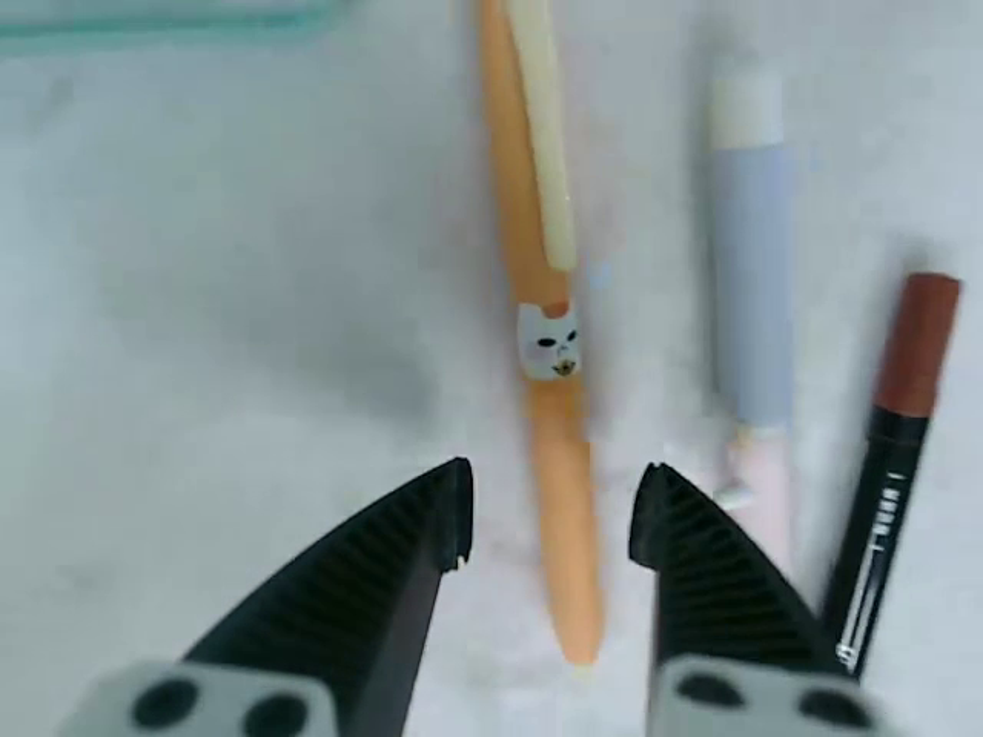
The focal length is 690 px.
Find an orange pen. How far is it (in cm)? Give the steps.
Pixel: (546, 352)
Opposite edges: (517, 334), (577, 328)
Apparent span = √((577 - 517)² + (334 - 328)²) = 60 px
True span ≈ 1.1 cm
Distance = focal length × true span / apparent span = 690 × 1.1 / 60 = 12.7 cm
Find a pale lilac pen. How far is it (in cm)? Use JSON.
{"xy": [754, 321], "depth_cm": 13.2}
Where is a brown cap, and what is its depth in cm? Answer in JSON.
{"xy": [920, 346], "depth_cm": 12.9}
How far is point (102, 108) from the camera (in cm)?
11.2
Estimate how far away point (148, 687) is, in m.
0.072
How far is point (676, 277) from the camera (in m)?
0.131
